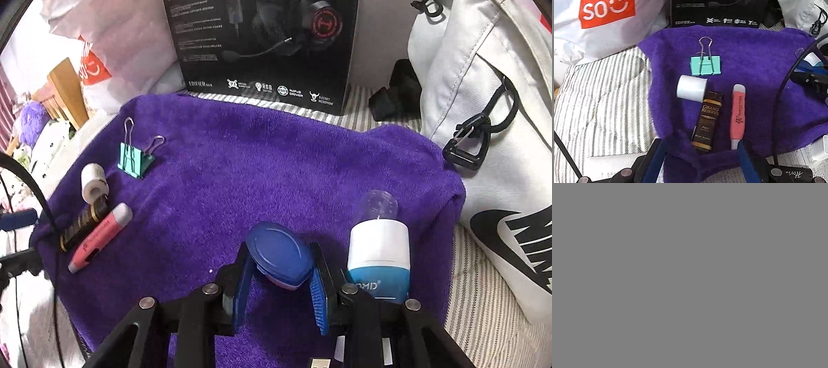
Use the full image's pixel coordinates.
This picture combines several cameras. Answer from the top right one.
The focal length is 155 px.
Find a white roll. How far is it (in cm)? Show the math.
Pixel: (691, 90)
Endpoints: (677, 85), (705, 91)
Size in the image = √((705 − 677)² + (91 − 85)²) = 29 px
Actual size ≈ 3.2 cm
Depth = focal length × actual size ÷ size in the image = 155 × 3.2 ÷ 29 = 17.1 cm
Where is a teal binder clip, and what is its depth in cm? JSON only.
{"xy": [705, 65], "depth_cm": 21.4}
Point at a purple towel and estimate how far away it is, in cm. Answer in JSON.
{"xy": [754, 58], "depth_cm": 25.3}
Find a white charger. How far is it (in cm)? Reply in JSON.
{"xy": [822, 149], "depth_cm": 14.5}
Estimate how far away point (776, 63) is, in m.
0.253
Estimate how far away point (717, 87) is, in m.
0.209
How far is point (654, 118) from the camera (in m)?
0.143
